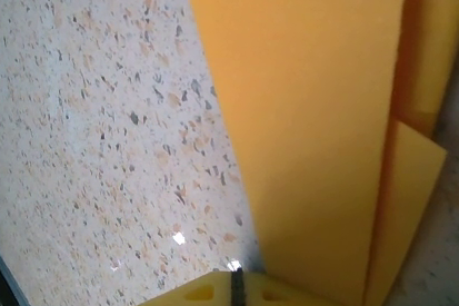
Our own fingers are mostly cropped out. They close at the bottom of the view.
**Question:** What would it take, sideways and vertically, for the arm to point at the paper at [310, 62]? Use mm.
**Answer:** 10 mm right; 53 mm up.

